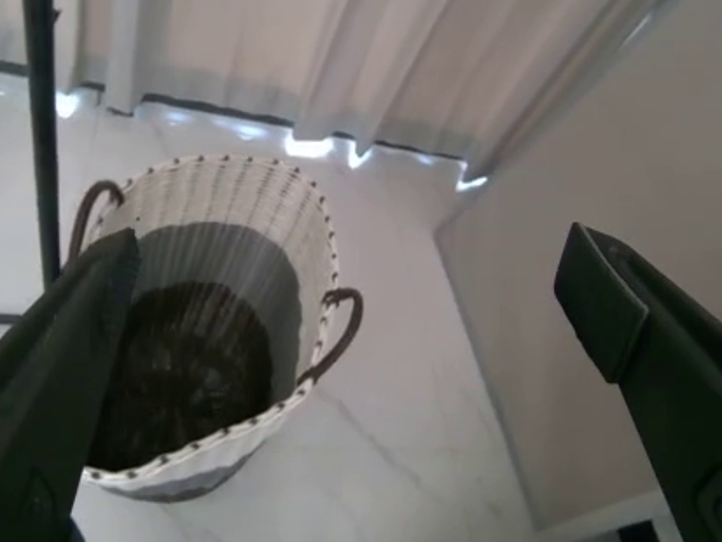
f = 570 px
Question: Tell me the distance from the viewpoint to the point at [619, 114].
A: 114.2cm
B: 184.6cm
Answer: A

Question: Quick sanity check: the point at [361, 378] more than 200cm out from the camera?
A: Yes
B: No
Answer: B

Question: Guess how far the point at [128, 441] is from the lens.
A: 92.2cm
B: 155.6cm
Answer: A

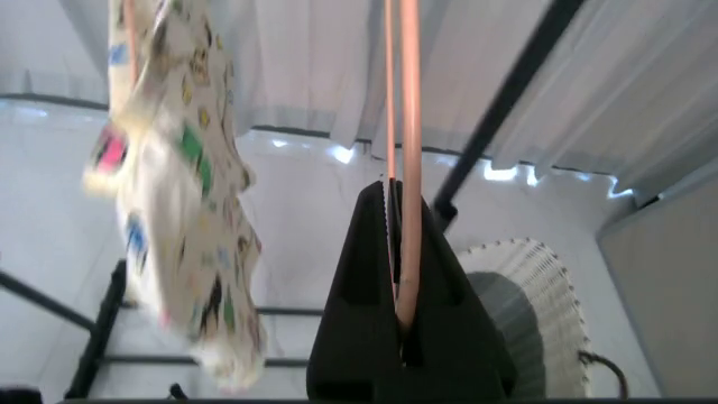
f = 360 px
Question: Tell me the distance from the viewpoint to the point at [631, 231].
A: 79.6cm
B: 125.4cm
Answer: B

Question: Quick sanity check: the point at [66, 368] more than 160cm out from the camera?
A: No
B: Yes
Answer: A

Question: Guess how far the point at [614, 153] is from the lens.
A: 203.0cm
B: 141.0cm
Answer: B

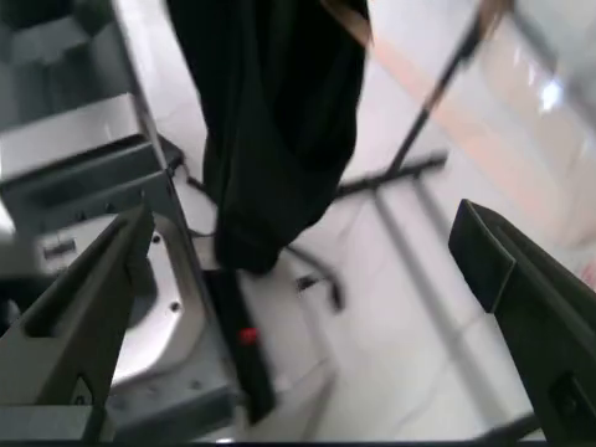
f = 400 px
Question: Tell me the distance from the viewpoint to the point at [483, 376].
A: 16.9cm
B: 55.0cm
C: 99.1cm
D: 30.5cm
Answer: C

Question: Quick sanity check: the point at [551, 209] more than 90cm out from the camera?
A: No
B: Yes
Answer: B

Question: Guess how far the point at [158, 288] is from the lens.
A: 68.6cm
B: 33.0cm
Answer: B

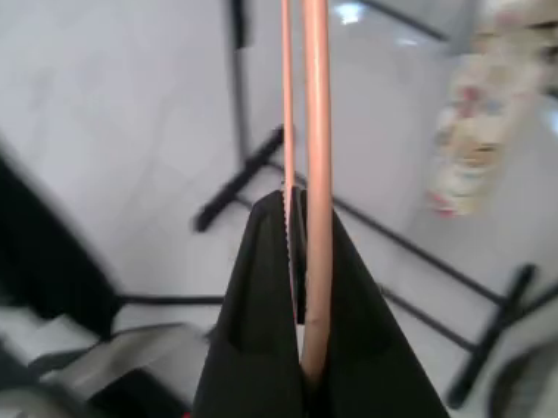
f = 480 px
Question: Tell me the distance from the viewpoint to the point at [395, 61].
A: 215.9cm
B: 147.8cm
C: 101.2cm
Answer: B

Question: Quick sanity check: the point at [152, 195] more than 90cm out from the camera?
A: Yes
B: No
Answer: A

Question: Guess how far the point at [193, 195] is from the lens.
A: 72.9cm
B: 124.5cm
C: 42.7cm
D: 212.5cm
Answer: B

